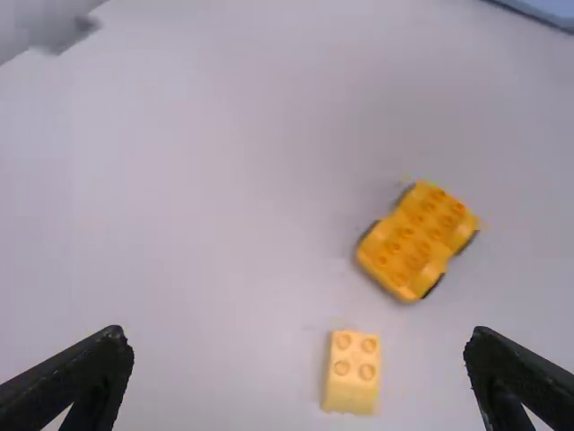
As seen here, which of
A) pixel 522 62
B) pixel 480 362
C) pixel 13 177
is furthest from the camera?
pixel 522 62

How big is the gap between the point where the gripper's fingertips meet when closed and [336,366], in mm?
140

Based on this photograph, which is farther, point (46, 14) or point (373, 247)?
point (46, 14)

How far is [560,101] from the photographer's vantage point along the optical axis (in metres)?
0.376

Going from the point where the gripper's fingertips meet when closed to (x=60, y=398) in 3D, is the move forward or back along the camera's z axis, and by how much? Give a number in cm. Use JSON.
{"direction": "back", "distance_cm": 2.7}

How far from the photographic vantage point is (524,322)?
0.261m

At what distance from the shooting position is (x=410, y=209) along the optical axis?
0.269 m

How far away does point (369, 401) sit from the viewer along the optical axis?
0.711ft

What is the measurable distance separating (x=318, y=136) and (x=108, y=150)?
18.9 cm

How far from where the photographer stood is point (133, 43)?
1.224ft

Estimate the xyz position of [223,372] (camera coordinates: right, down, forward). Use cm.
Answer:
(-4.7, 10.2, 23.1)

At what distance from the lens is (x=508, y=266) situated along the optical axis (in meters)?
0.281

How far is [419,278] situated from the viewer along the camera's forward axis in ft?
0.799

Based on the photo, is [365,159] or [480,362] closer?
[480,362]

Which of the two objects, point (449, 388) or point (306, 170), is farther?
point (306, 170)

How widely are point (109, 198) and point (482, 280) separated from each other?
0.306m

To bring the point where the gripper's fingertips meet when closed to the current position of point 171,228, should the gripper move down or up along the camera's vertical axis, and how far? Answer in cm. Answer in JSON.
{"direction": "up", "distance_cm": 2.7}

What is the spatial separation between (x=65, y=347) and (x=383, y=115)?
1.076ft

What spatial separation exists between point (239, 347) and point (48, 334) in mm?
129

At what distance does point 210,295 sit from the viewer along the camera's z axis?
254mm

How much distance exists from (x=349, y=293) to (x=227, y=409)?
0.114 meters

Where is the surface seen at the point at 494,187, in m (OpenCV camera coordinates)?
(0.182, -0.029, 0.316)

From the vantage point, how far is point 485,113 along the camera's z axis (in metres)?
0.358

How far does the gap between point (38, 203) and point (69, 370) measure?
26.6cm

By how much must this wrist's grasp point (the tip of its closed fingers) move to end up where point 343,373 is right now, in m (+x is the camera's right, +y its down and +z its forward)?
(0.030, 0.062, 0.123)

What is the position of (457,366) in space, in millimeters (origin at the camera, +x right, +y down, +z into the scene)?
(114, 103, 243)

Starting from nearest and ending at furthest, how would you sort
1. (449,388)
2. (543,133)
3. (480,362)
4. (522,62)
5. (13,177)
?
(480,362) < (449,388) < (13,177) < (543,133) < (522,62)
